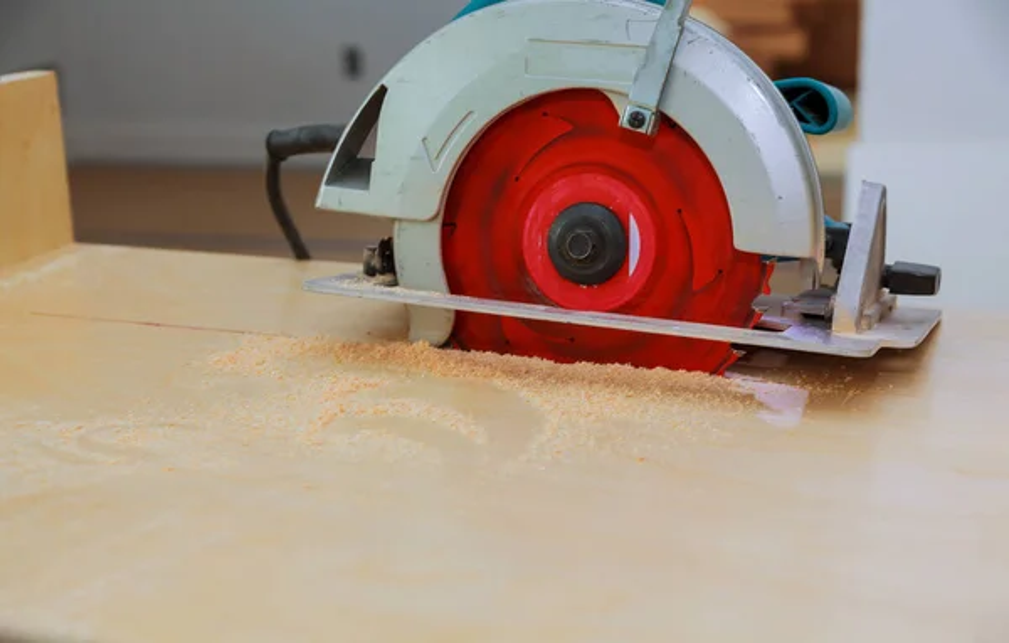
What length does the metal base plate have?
13.0 inches
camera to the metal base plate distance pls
35.0 inches
